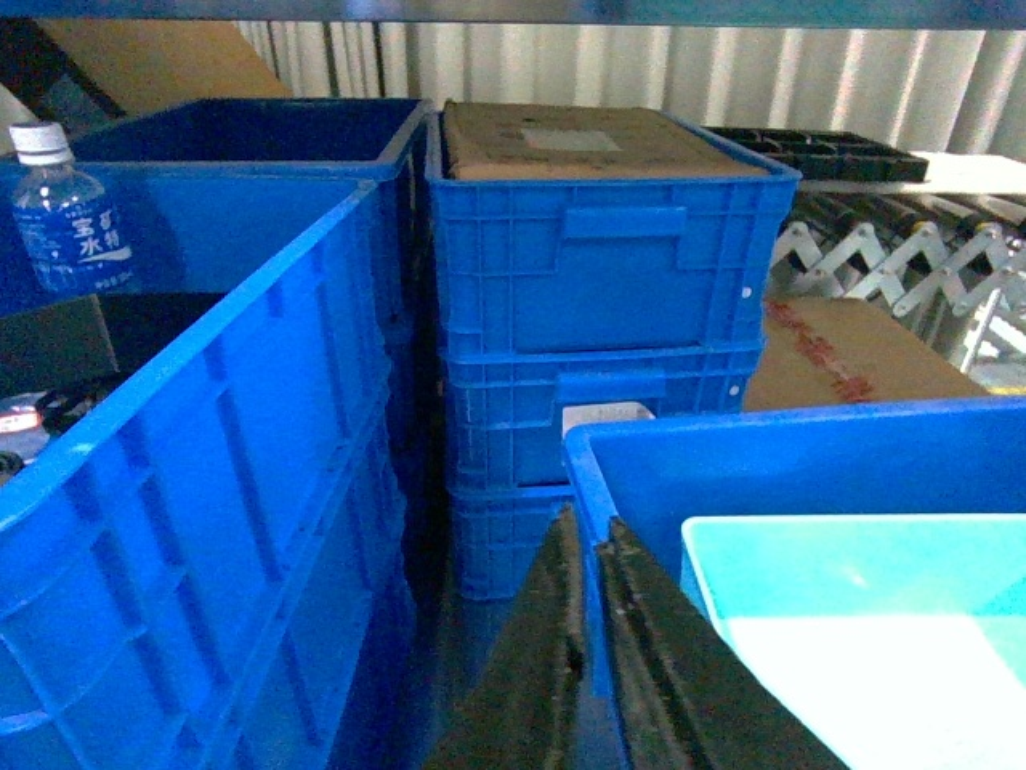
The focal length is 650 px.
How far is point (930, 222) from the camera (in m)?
1.070
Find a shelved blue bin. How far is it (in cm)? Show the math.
Pixel: (568, 265)
Edge pixels: (436, 238), (773, 244)
Span in pixels = sqrt((773 - 436)^2 + (244 - 238)^2) = 337 px
True span ≈ 30.1 cm
Depth = focal length * true span / span in pixels = 650 * 30.1 / 337 = 58.1 cm
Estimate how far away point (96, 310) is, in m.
0.393
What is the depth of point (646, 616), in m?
0.078
